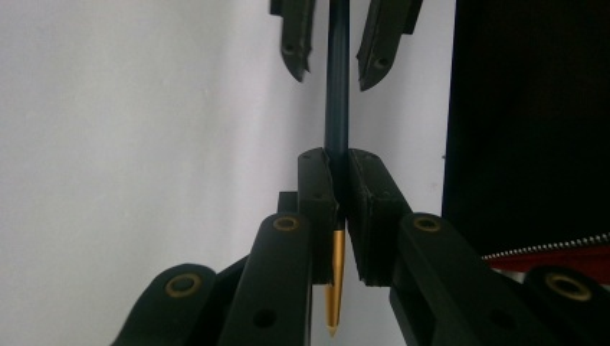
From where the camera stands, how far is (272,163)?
0.175 m

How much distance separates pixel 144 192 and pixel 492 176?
20.1cm

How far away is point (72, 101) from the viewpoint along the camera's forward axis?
153 millimetres

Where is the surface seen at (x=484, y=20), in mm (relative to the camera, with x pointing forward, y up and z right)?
(202, 99, 117)

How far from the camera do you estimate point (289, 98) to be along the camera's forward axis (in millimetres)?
179

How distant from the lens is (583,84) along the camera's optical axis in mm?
170

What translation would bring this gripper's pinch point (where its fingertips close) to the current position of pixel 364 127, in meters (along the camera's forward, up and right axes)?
(0.078, 0.029, 0.026)

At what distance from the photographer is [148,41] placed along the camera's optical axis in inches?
6.40

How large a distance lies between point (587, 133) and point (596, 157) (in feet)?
0.046

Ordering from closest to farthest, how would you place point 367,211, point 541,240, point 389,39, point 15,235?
point 367,211 → point 389,39 → point 15,235 → point 541,240

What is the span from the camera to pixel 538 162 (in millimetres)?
178

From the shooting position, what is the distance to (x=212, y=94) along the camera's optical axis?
16.9cm

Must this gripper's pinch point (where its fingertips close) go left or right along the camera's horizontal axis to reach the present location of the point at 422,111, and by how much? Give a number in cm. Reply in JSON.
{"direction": "right", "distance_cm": 6.5}

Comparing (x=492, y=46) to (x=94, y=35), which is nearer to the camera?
(x=94, y=35)

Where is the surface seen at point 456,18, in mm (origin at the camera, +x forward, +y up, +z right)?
(208, 104, 101)

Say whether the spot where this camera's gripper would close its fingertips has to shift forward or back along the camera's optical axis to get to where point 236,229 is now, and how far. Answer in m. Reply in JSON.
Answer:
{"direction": "forward", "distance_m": 0.057}

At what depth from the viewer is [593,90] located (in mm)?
168

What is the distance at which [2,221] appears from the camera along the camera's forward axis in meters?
0.144

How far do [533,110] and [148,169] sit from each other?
0.716 ft

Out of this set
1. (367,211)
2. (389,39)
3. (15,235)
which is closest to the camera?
(367,211)

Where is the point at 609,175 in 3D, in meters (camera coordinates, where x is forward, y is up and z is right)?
(0.158, -0.001, 0.155)

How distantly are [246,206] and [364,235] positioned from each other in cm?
10.5

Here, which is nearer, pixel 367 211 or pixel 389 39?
pixel 367 211

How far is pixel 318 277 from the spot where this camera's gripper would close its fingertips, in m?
0.043

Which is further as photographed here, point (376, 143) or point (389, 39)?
point (376, 143)

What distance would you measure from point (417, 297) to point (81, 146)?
16.5 cm

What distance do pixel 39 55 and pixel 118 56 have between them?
0.035 meters
